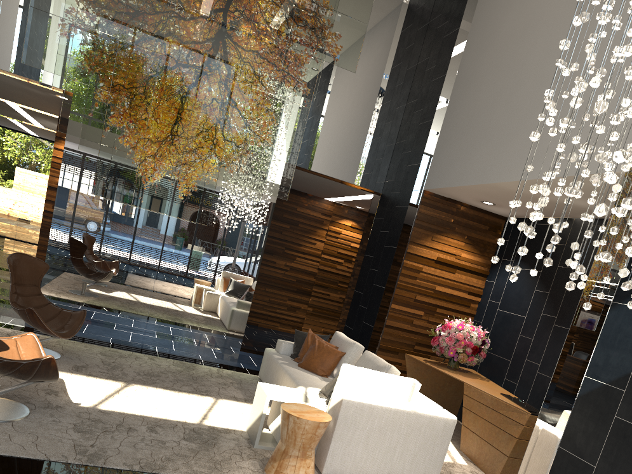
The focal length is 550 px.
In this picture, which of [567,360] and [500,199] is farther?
[500,199]

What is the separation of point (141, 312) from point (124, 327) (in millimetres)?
322

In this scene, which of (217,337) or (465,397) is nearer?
(465,397)

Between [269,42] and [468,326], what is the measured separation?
409cm

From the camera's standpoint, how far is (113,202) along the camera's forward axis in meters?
7.56

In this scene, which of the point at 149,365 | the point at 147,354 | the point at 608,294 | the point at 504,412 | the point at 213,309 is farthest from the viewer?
the point at 213,309

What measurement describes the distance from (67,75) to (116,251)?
7.10 feet

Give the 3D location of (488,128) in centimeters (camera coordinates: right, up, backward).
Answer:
(183, 111, -627)

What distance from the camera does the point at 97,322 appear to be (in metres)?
7.52

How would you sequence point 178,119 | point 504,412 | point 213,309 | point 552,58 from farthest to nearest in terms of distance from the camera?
point 213,309
point 178,119
point 552,58
point 504,412

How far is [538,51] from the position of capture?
5817 millimetres

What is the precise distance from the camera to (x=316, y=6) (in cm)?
730

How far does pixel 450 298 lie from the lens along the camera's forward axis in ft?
24.5

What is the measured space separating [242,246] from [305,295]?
11.8ft

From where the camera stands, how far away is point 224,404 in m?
5.20

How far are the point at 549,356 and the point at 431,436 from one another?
8.27 feet

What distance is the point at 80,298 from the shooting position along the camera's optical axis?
7453mm

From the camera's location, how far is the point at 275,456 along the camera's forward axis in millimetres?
3776

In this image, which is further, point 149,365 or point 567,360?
point 149,365

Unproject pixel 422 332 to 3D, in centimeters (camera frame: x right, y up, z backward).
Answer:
(145, -128, -737)

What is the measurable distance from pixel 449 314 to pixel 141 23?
507 cm

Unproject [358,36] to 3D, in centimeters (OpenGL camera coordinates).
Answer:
(52, 237, -746)

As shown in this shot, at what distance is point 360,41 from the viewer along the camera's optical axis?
747 cm
